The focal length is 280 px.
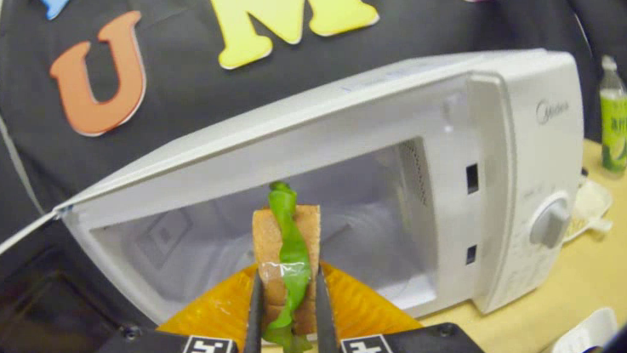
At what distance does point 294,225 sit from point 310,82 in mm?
447

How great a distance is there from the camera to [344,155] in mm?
131

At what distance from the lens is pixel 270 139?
125mm

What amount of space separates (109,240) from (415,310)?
0.26m

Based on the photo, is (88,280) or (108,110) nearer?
(108,110)

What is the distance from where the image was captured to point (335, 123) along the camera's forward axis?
0.12m

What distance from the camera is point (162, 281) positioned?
201 mm

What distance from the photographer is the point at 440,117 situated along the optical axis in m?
0.13

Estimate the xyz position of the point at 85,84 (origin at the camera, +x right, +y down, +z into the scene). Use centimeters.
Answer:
(-53.2, -24.1, 44.0)

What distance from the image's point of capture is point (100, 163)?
0.51 metres

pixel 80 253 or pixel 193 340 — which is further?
pixel 80 253

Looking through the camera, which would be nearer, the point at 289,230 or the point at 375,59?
the point at 289,230

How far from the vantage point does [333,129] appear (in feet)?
0.41

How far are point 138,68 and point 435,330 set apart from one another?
651 mm

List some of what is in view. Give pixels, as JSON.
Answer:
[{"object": "green bottle", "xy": [615, 119]}, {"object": "small white dish", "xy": [587, 208]}, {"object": "white microwave", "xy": [498, 128]}]

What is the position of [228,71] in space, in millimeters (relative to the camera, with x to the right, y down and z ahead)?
(-166, -238, 489)

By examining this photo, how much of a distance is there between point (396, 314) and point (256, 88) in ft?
1.67

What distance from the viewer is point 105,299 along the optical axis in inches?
24.20
